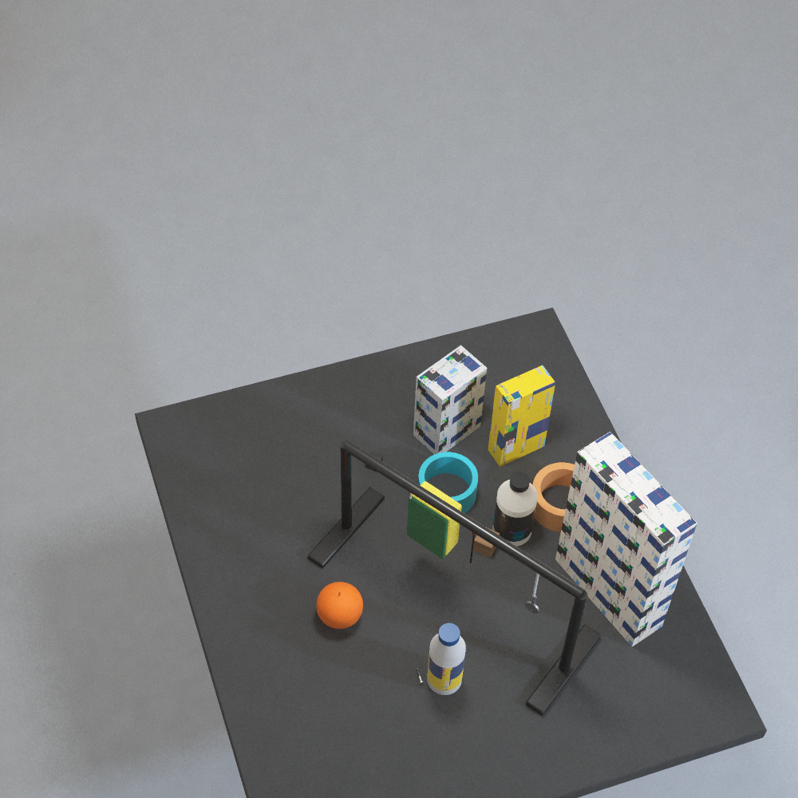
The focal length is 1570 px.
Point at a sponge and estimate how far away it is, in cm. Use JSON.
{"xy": [432, 523], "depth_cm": 227.6}
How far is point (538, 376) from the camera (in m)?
2.44
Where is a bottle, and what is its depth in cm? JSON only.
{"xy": [515, 509], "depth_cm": 237.9}
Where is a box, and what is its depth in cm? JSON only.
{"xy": [449, 400], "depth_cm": 244.6}
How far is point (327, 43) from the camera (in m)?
4.19
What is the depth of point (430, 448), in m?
2.56
